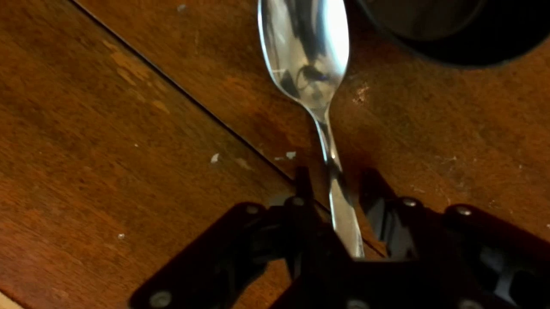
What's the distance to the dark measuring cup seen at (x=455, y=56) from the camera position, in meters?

About 0.13 m.

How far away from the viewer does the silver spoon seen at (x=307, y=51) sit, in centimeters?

It's about 14 cm away.

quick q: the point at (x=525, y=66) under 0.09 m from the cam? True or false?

false

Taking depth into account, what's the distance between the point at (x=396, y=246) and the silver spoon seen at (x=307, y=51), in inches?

About 4 in.

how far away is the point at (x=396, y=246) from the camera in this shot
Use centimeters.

The point at (x=396, y=246) sits about 12 cm away.

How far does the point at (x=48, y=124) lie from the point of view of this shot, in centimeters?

It's about 16 cm away.

